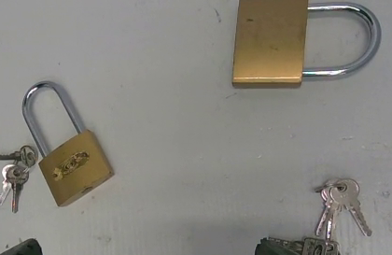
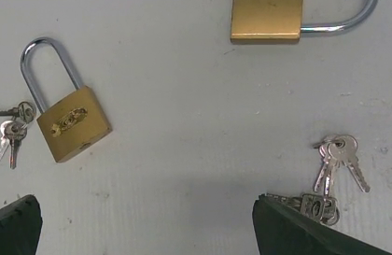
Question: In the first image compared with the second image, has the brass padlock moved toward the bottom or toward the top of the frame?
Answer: Toward the bottom.

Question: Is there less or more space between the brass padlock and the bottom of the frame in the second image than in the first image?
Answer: More.

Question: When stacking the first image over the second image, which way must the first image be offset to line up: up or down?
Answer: Up.

